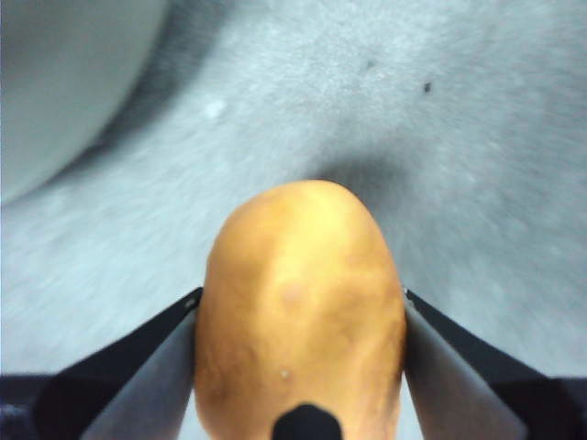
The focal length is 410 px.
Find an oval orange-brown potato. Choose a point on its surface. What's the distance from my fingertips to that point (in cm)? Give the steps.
Where the fingertips would meet: at (300, 298), depth ≈ 13.4 cm
Oval orange-brown potato: at (300, 324), depth ≈ 8.8 cm
Forward = object depth - fingertip depth = 8.8 - 13.4 = -4.6 cm
Right of the fingertips ≈ 0.0 cm
Down from the fingertips ≈ -0.3 cm
Total distance = √(forward² + right² + down²) = √((-4.6)² + 0.0² + (-0.3)²) = 4.6 cm
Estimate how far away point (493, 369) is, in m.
0.08
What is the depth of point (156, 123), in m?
0.18
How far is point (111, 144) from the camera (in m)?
0.18
